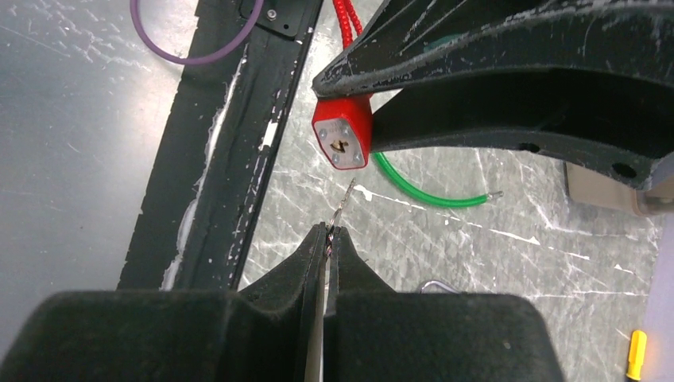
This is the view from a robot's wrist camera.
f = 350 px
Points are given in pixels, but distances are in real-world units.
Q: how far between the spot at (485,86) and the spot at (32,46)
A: 43.8 cm or so.
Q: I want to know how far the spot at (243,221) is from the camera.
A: Maybe 41.3 cm.
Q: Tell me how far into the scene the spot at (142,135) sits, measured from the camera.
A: It's about 37.7 cm away.
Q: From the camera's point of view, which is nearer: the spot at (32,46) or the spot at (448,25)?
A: The spot at (448,25) sits closer.
